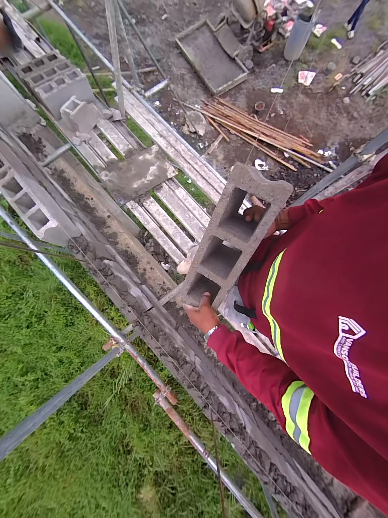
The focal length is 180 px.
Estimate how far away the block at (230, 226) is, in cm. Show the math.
Endpoints: (257, 169), (195, 306)
Physical span ~ 41.4 cm
Apparent span = sqrt((257 - 195)**2 + (306 - 169)**2) = 150 px
Depth = focal length * physical span / apparent span = 180 * 41.4 / 150 = 49.7 cm
